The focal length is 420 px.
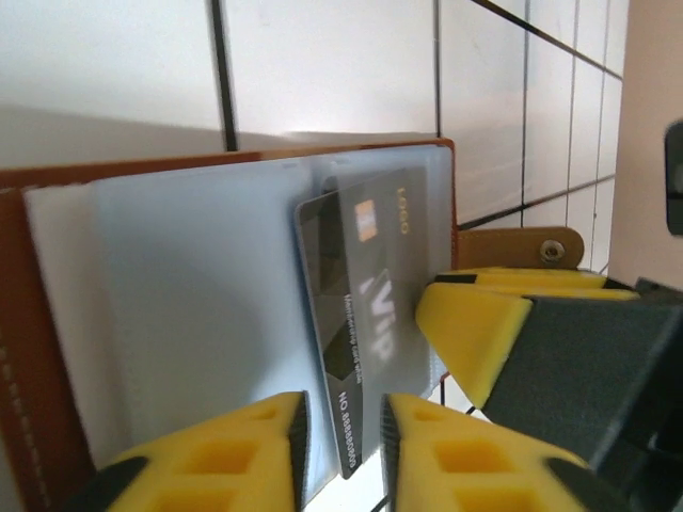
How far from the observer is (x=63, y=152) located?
0.246ft

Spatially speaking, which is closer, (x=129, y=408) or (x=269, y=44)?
(x=129, y=408)

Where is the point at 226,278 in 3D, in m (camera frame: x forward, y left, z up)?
(0.089, 0.024, -0.004)

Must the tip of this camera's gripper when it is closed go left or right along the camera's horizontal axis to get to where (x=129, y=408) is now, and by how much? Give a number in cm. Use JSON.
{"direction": "left", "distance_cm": 3.9}

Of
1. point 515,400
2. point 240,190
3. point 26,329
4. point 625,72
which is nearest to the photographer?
point 26,329

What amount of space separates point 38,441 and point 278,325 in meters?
0.050

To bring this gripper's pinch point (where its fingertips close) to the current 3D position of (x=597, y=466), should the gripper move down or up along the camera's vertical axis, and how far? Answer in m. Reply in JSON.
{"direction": "down", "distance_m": 0.022}

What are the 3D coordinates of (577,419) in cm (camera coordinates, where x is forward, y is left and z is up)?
(11.2, -6.4, -4.3)

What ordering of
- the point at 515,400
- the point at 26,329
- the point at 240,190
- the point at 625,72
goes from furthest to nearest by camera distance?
the point at 625,72
the point at 515,400
the point at 240,190
the point at 26,329

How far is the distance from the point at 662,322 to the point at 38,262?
5.21 inches

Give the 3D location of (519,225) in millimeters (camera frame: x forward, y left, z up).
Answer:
(250, -107, 20)

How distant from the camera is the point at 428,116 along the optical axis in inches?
6.47

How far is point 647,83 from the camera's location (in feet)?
1.536

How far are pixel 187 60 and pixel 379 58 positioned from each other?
0.231 ft

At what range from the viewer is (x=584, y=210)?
0.369 metres

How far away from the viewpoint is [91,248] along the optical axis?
67mm

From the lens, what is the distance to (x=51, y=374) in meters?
0.067

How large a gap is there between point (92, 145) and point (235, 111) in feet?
0.111

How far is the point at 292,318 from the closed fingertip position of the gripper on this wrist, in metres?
0.026

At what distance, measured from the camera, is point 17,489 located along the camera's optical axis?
6.8 centimetres

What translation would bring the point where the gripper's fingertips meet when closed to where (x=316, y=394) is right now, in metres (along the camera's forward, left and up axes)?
(0.020, 0.008, -0.002)

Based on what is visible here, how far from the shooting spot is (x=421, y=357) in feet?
0.502

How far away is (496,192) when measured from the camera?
221mm

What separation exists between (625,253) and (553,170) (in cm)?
29.8

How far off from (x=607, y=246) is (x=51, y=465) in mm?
522

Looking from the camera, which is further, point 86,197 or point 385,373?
point 385,373

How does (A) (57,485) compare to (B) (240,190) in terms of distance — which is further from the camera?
(B) (240,190)
